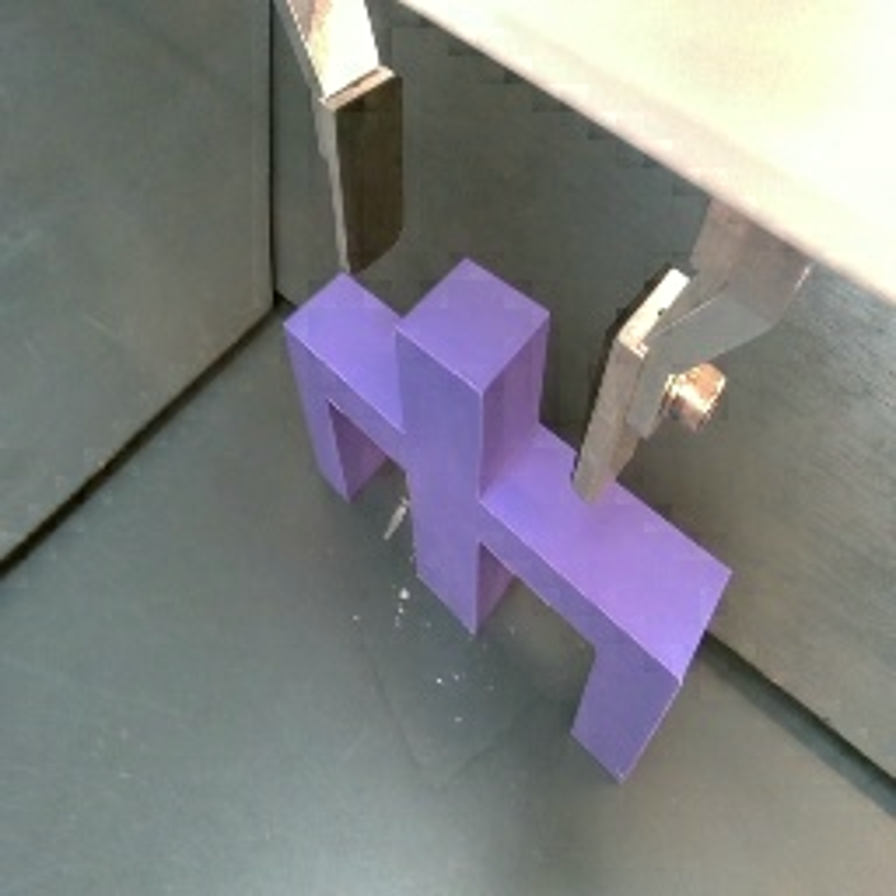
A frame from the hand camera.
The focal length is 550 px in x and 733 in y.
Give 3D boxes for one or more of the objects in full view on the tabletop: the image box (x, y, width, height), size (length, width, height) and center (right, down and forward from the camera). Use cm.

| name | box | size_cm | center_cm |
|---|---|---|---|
| purple plastic block | [287, 262, 441, 518] | [15.2, 3.2, 10.0] | [0.8, 0.9, 18.4] |

